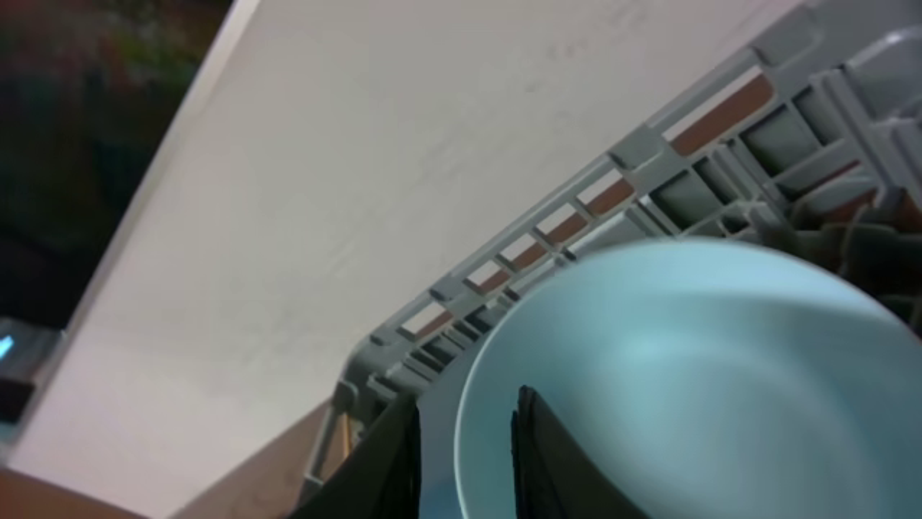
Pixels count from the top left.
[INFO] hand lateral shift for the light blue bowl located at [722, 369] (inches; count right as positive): +3.2
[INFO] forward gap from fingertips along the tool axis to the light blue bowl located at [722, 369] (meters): 0.046
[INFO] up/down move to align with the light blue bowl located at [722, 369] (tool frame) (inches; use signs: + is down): +0.8
